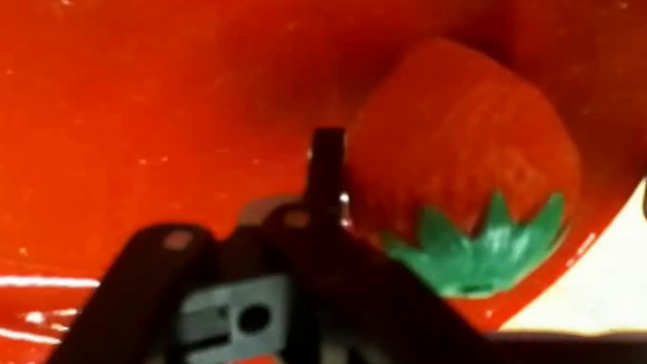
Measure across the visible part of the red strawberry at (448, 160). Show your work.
Physical size ≈ 4.6 cm
Endpoints: (368, 98), (559, 246)
Size in the image = √((559 − 368)² + (246 − 98)²) = 242 px
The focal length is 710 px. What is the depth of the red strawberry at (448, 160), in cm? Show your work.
Distance = focal length × physical size ÷ size in the image = 710 × 4.6 ÷ 242 = 13.5 cm
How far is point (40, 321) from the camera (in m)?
0.19
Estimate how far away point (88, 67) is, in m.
0.16
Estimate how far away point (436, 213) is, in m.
0.13
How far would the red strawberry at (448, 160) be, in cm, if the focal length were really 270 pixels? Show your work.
Distance = focal length × physical size ÷ size in the image = 270 × 4.6 ÷ 242 = 5.1 cm
